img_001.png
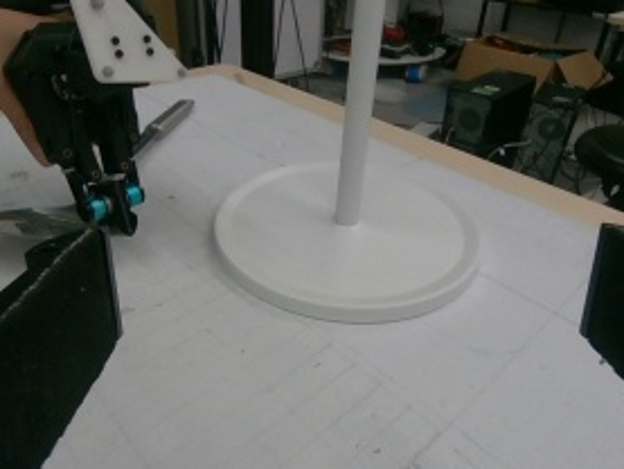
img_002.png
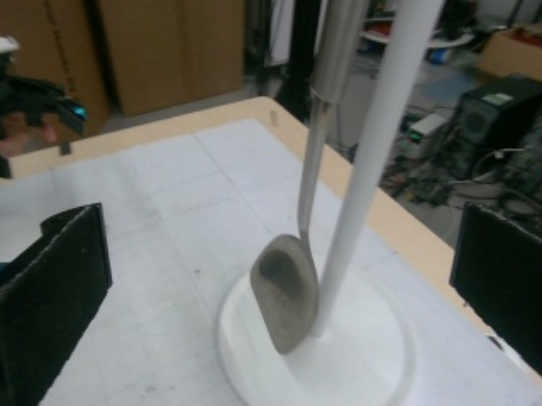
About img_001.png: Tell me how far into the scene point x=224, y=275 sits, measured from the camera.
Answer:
approximately 0.343 meters
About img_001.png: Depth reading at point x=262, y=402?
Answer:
approximately 0.258 meters
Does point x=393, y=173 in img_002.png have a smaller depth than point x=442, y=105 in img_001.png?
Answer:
yes
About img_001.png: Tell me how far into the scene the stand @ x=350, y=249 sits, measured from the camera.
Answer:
approximately 0.359 meters
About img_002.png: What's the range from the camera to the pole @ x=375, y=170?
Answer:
approximately 0.243 meters
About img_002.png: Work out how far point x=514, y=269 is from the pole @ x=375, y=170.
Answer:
approximately 0.167 meters
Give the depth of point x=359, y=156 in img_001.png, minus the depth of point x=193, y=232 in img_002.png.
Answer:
-0.150 meters
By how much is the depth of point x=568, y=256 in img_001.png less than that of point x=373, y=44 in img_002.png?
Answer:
2.428 meters
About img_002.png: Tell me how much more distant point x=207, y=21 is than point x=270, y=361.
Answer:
approximately 1.533 meters
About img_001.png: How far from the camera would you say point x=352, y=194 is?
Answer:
approximately 0.371 meters
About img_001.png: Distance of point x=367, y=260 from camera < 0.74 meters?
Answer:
yes
